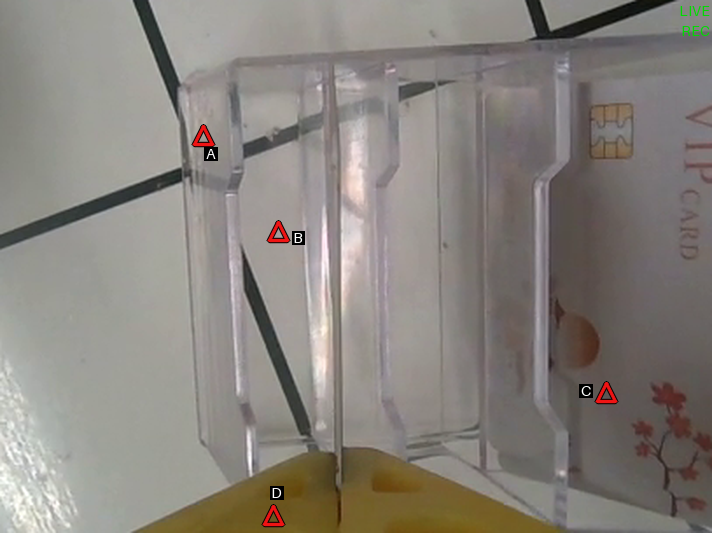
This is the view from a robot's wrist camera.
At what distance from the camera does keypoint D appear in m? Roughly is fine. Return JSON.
{"value_m": 0.07}
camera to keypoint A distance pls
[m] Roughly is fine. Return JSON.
{"value_m": 0.19}
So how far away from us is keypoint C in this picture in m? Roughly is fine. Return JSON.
{"value_m": 0.15}
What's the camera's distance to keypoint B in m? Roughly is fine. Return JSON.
{"value_m": 0.19}
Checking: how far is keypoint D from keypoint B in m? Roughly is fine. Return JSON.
{"value_m": 0.12}
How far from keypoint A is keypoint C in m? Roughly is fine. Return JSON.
{"value_m": 0.12}
